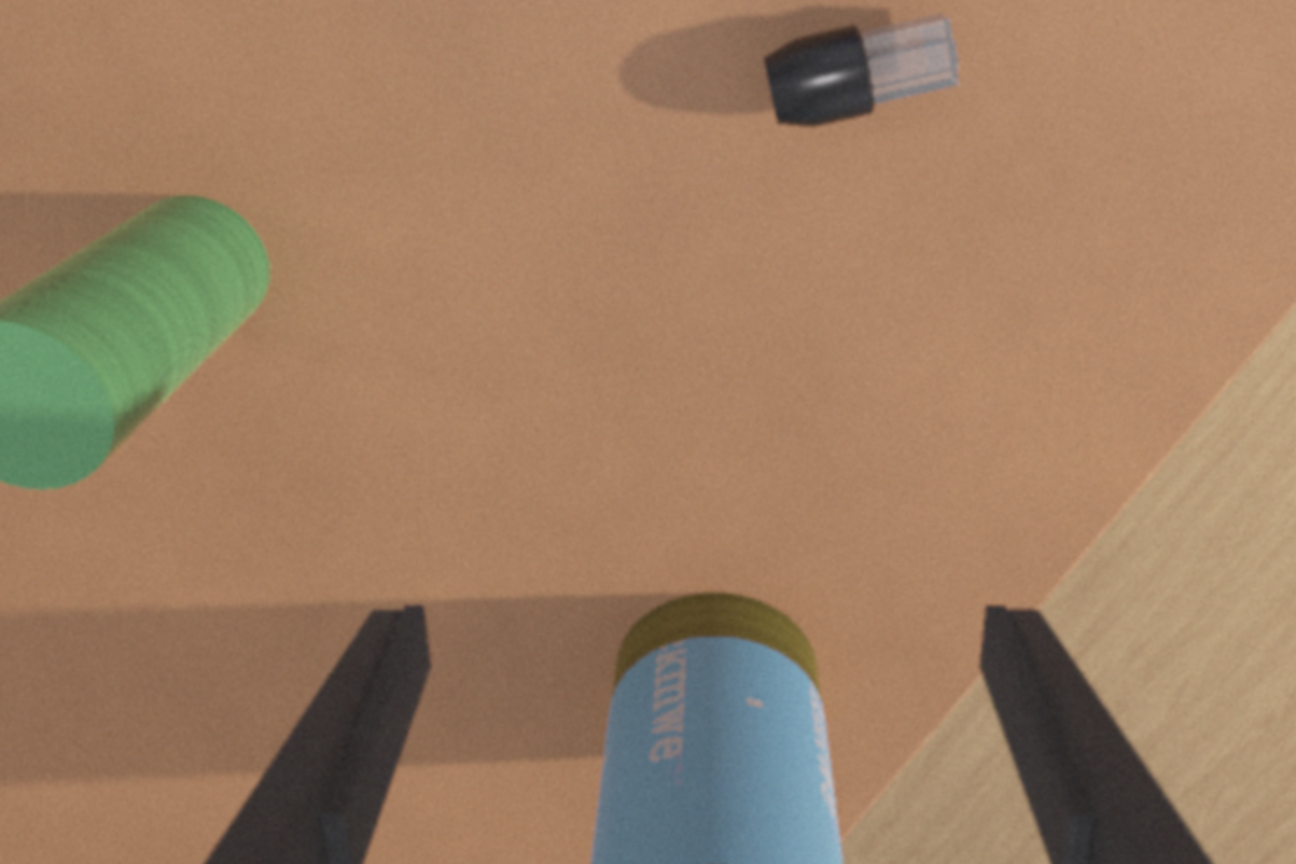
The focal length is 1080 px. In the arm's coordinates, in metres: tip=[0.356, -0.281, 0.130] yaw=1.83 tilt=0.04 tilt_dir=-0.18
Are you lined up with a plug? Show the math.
Plug: pixel (858, 71)
Going straight down, the gripper lands at: (708, 304)
Error right in the picture ≈ 0.025 m
Error up in the picture ≈ 0.049 m
Picture right, in the arm's axes = (cos(yaw), sin(yaw)) = (cos(1.83), sin(1.83)) = (-0.256, 0.967)
Picture up, in the arm's axes = (-sin(yaw), cos(yaw)) = (-0.967, -0.256)
Move = error right × picture right + error up × picture up = 0.025 × (-0.256, 0.967) + 0.049 × (-0.967, -0.256) = (-0.054, 0.012) m
Goal = tip + move = (0.356, -0.281) + (-0.054, 0.012) = (0.302, -0.269) m
Distance to move = √((-0.054)² + 0.012²) = 0.055 m
Lined up (within 0.02 m)? 0.055 ≥ 0.02, so no
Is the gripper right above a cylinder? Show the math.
Cylinder: pixel (94, 344)
Going straight down, the gripper lands at: (708, 304)
Error right in the picture ≈ -0.090 m
Error up in the picture ≈ 0.018 m, ignoring height (the point only appears below the landing spot because of the viewpoint)
Picture right, in the arm's axes = (cos(yaw), sin(yaw)) = (cos(1.83), sin(1.83)) = (-0.256, 0.967)
Picture up, in the arm's axes = (-sin(yaw), cos(yaw)) = (-0.967, -0.256)
Move = error right × picture right + error up × picture up = -0.090 × (-0.256, 0.967) + 0.018 × (-0.967, -0.256) = (0.006, -0.092) m
Goal = tip + move = (0.356, -0.281) + (0.006, -0.092) = (0.362, -0.373) m
Distance to move = √(0.006² + (-0.092)²) = 0.092 m
Lined up (within 0.02 m)? 0.092 ≥ 0.02, so no
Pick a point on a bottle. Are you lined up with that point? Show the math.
Bottle: pixel (715, 774)
Going straight down, the gripper lands at: (708, 304)
Error right in the picture ≈ 0.001 m
Error up in the picture ≈ -0.070 m
Picture right, in the arm's axes = (cos(yaw), sin(yaw)) = (cos(1.83), sin(1.83)) = (-0.256, 0.967)
Picture up, in the arm's axes = (-sin(yaw), cos(yaw)) = (-0.967, -0.256)
Move = error right × picture right + error up × picture up = 0.001 × (-0.256, 0.967) + (-0.070) × (-0.967, -0.256) = (0.067, 0.019) m
Goal = tip + move = (0.356, -0.281) + (0.067, 0.019) = (0.423, -0.262) m
Distance to move = √(0.067² + 0.019²) = 0.070 m
Lined up (within 0.02 m)? 0.070 ≥ 0.02, so no
